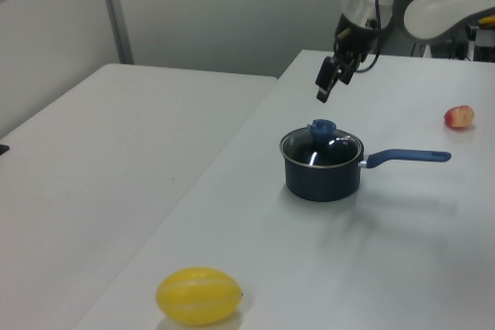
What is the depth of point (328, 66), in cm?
106.9
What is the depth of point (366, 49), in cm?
106.4
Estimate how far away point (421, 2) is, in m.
0.871
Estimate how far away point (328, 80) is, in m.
1.084
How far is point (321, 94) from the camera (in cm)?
113.4
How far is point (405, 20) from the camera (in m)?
0.896
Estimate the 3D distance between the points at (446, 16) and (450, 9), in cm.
1.1
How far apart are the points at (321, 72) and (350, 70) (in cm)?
11.8
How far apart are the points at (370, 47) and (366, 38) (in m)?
0.028
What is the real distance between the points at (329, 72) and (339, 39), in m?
0.060
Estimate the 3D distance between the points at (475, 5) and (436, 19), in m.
0.055
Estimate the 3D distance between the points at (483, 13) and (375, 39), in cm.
22.8
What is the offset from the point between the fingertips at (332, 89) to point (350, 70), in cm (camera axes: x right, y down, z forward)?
3.5, -3.7, 0.0
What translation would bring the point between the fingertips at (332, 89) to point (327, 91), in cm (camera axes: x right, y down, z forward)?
-1.5, 1.4, -4.9
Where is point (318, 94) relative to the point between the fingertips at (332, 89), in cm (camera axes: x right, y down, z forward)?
-3.1, 1.8, -4.1
